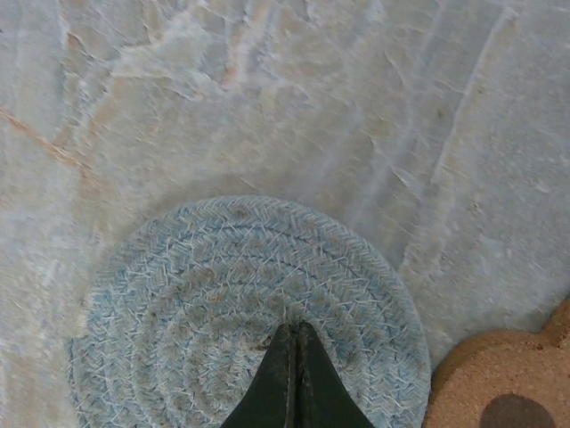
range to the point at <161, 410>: 0.106 metres
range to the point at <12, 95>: 0.099 metres
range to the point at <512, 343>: 0.094 metres
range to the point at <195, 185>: 0.099 metres
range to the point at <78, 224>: 0.103 metres
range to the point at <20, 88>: 0.099 metres
